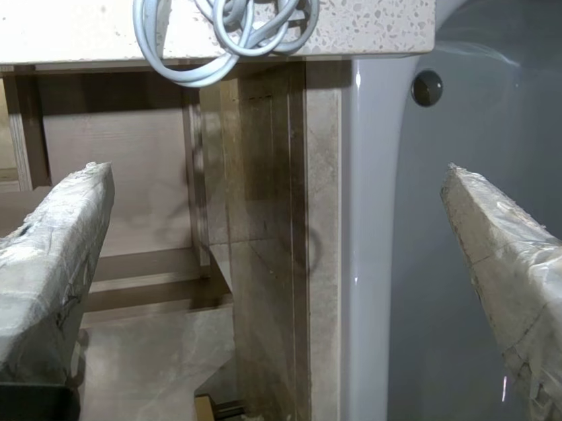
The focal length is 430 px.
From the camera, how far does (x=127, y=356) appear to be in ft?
3.587

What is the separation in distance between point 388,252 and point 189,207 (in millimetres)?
408

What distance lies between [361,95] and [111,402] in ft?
3.327

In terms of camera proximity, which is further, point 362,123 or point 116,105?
point 116,105

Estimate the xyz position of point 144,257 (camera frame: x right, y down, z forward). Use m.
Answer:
(-0.263, 0.090, 0.817)

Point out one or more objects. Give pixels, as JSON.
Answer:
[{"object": "cord", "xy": [226, 15]}]

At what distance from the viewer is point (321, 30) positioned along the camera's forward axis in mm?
257

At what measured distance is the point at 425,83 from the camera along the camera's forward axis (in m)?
0.915

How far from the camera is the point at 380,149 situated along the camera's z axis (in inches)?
22.37

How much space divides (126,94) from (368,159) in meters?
0.455

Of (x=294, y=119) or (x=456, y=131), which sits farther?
(x=456, y=131)

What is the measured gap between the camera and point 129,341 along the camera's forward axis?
108.7cm

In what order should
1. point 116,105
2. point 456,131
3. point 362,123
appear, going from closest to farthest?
point 362,123 → point 116,105 → point 456,131

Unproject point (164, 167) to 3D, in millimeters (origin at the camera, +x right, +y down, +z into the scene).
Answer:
(-223, -83, 809)

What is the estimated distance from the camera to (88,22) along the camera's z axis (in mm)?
222

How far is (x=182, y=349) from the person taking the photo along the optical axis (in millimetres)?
1141

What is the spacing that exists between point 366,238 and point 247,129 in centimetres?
34.6

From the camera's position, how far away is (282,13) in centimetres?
22.2
